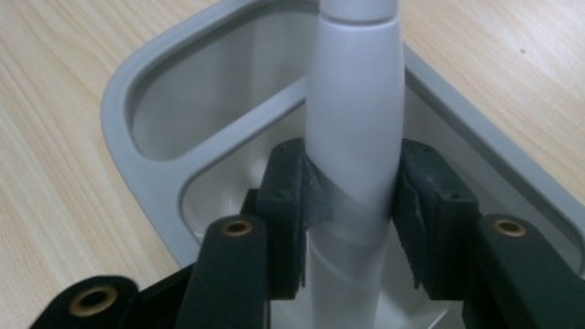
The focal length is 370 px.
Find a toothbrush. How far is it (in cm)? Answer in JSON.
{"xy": [354, 78], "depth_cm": 7.8}
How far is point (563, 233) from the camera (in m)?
0.090
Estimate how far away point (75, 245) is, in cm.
18.6
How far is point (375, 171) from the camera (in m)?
0.086
